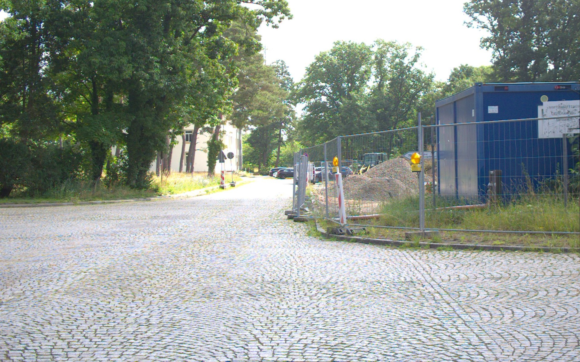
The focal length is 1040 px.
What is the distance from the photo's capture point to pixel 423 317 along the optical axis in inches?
404

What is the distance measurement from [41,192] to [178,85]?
879 cm

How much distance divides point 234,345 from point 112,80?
164ft

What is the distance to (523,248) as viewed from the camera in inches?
632

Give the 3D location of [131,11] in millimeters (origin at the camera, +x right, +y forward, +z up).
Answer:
(-8560, 56526, 9013)

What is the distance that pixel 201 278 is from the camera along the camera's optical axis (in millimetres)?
13529

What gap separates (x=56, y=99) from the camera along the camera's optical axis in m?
52.4

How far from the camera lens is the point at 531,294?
38.1 ft

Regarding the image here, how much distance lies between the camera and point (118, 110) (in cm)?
5395

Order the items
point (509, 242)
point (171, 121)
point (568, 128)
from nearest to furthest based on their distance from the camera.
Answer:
1. point (509, 242)
2. point (568, 128)
3. point (171, 121)

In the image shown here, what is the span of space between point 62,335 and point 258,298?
2.91 metres

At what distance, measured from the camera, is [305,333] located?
30.2 feet

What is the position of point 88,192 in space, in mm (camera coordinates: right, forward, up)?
(-9877, 51376, -736)

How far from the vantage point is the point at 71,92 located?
5373cm

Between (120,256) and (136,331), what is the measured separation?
25.4ft

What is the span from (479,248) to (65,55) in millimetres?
39703

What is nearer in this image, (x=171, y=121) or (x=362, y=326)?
(x=362, y=326)

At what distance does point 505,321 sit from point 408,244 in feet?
26.8

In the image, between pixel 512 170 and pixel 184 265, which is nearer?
pixel 184 265

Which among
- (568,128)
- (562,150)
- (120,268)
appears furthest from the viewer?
(562,150)

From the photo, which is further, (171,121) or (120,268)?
(171,121)

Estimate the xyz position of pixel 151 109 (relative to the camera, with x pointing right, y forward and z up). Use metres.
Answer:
(-7.28, 55.15, 3.56)

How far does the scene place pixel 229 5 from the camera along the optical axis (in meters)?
53.0
